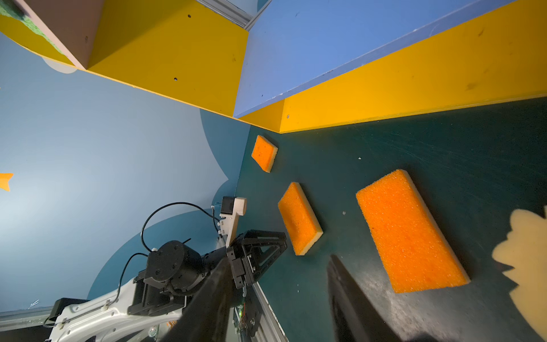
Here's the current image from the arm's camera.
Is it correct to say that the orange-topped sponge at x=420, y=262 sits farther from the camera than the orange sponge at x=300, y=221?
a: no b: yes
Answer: a
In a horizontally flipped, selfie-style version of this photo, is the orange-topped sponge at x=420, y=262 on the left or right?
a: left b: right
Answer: a
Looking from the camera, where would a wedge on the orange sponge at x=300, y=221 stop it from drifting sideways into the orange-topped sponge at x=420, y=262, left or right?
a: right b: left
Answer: a
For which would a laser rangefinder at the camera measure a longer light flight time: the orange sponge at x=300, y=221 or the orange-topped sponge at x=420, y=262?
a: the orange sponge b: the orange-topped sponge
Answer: a
